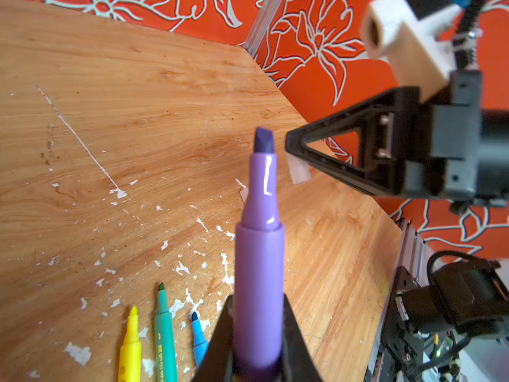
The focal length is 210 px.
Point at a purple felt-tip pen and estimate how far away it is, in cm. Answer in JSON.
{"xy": [260, 229], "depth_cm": 6.1}
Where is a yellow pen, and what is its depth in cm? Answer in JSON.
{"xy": [133, 366], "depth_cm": 16.7}
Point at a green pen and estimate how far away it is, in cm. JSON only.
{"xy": [162, 322], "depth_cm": 19.0}
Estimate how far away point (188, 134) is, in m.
0.36
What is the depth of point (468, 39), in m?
0.15
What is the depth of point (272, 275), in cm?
6.2
